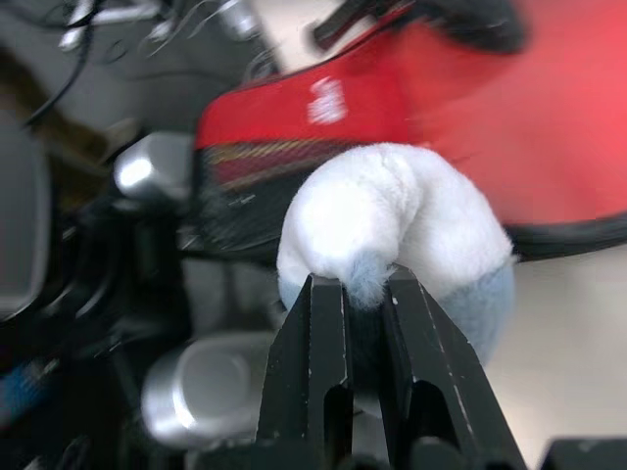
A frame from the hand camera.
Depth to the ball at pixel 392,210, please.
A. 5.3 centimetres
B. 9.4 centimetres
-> B
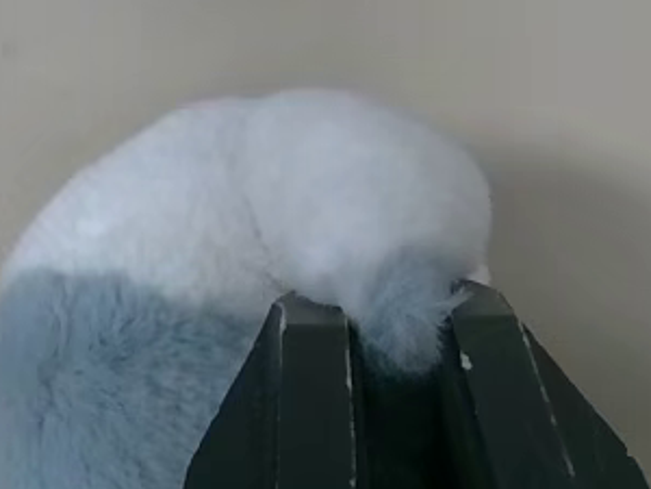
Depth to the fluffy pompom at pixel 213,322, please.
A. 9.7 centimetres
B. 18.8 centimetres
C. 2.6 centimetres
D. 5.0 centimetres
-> A
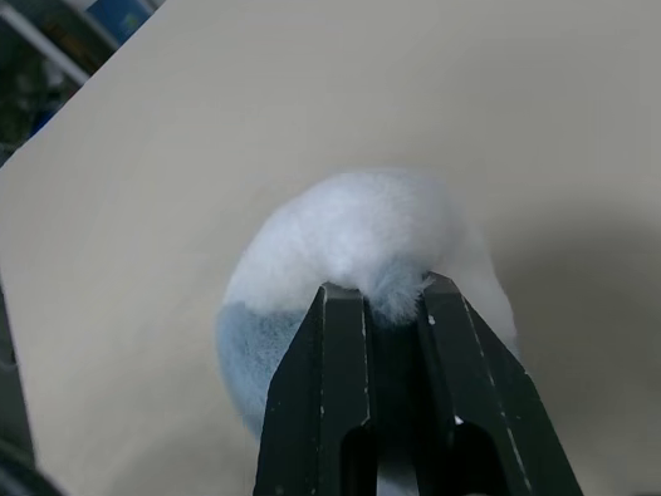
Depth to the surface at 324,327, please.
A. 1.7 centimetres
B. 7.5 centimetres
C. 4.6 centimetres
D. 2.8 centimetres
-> B
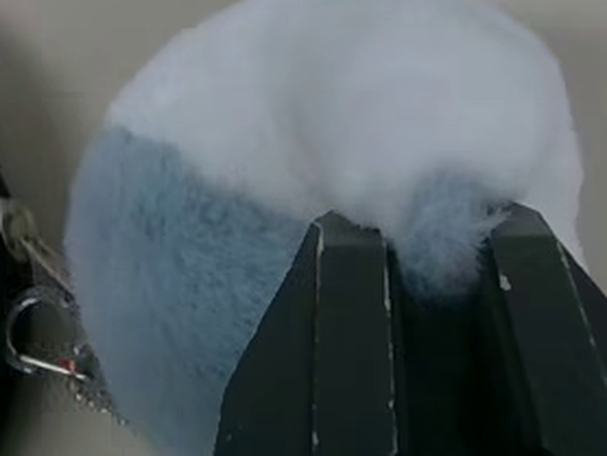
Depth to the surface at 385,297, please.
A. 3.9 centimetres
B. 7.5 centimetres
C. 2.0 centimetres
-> B
